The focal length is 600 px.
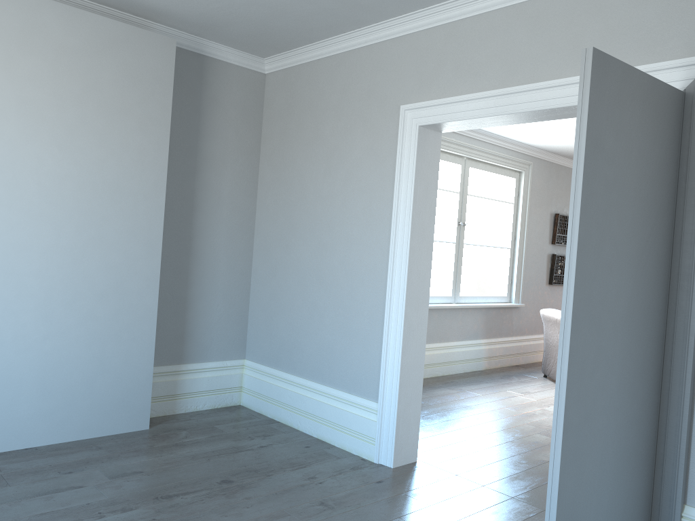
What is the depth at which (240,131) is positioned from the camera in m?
4.69

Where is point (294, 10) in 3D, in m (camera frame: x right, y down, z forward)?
(-0.33, -1.51, 3.70)

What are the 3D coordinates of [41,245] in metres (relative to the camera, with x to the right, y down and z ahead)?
(-1.78, -0.07, 3.50)

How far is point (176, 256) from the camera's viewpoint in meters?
4.39

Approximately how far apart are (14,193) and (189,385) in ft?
6.03

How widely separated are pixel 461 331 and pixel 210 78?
3938 mm

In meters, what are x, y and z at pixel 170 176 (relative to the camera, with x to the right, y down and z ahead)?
(-1.27, -0.58, 4.32)

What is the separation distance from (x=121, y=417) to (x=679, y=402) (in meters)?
3.19

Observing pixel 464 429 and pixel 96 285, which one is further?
pixel 464 429

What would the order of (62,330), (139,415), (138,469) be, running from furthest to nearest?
(139,415)
(62,330)
(138,469)

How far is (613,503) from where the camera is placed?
2.36m

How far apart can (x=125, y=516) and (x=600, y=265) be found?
2328 millimetres

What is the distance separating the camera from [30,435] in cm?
352

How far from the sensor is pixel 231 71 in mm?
4608

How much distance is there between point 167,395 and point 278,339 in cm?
89

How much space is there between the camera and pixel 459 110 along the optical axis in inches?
133

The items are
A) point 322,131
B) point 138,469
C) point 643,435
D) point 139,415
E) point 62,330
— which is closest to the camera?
point 643,435

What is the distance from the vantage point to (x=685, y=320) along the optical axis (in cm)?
248

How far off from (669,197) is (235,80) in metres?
3.26

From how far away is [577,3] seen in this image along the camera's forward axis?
2918 millimetres

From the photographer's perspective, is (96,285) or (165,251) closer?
(96,285)

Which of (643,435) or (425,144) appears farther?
(425,144)

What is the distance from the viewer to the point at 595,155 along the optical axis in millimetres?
2142
